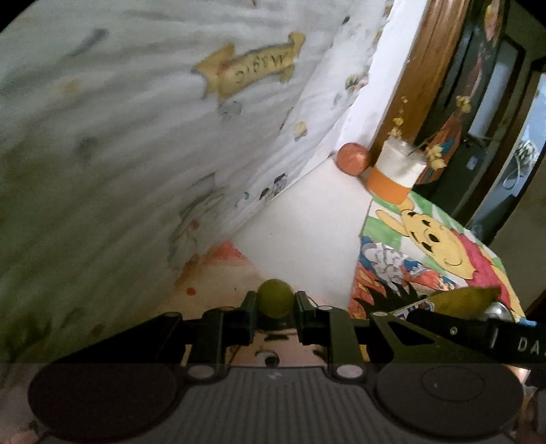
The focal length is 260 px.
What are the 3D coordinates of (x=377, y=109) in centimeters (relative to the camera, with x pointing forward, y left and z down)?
(43.4, -20.5, -25.6)

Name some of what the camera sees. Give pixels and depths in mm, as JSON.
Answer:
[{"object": "small green round fruit", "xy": [275, 302], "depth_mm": 152}, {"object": "orange-and-white jar", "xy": [396, 174], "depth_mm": 377}, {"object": "red apple", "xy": [353, 163], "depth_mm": 432}, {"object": "printed white cloth", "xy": [137, 137], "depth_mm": 60}]

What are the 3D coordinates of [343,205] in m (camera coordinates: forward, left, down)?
(0.356, -0.098, -0.045)

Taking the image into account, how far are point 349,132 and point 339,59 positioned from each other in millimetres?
315

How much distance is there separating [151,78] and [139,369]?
0.078 meters

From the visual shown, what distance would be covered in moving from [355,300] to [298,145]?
0.496 feet

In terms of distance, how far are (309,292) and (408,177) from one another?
28.8cm

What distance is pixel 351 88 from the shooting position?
0.720ft

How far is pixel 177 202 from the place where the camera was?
0.098m

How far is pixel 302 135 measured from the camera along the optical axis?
0.211 metres

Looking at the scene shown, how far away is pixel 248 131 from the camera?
0.381ft

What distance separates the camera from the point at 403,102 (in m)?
0.396

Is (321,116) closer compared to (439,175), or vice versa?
(321,116)

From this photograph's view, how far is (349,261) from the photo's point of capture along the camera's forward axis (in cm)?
26.8

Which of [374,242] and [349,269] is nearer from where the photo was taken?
[349,269]

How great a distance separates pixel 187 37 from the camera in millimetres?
51

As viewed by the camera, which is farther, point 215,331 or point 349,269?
point 349,269

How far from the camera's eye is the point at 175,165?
84 mm
